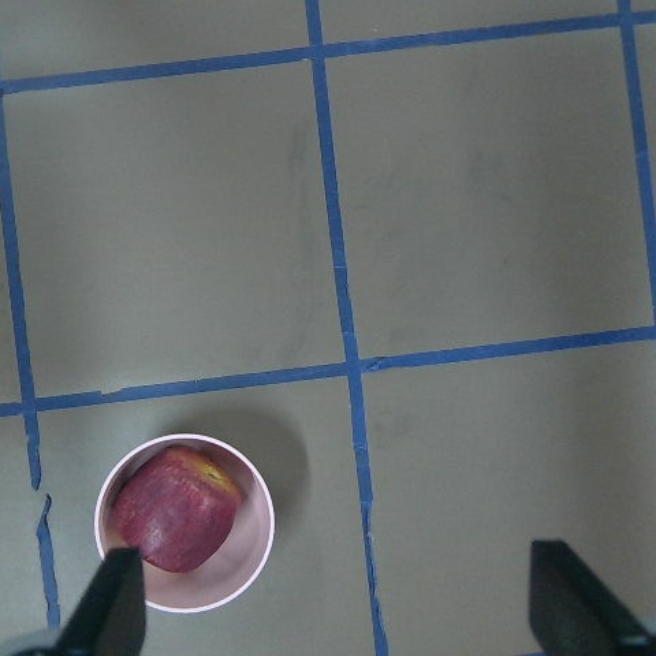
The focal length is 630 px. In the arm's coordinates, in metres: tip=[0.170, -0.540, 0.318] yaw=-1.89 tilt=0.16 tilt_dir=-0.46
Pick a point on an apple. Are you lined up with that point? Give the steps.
Apple: pixel (175, 510)
Where the gripper would land: (297, 428)
Gap right in the picture ≈ -0.081 m
Gap up in the picture ≈ -0.045 m
Picture right, in the arm's axes = (cos(yaw), sin(yaw)) = (cos(-1.89), sin(-1.89)) = (-0.314, -0.949)
Picture up, in the arm's axes = (-sin(yaw), cos(yaw)) = (0.949, -0.314)
Move = gap right * picture right + gap up * picture up = -0.081 * (-0.314, -0.949) + (-0.045) * (0.949, -0.314) = (-0.017, 0.091) m
Goal = tip + move = (0.170, -0.540) + (-0.017, 0.091) = (0.153, -0.449) m
Distance to move = sqrt((-0.017)^2 + 0.091^2) = 0.093 m
Lined up (within 0.02 m)? 0.093 >= 0.02, so no
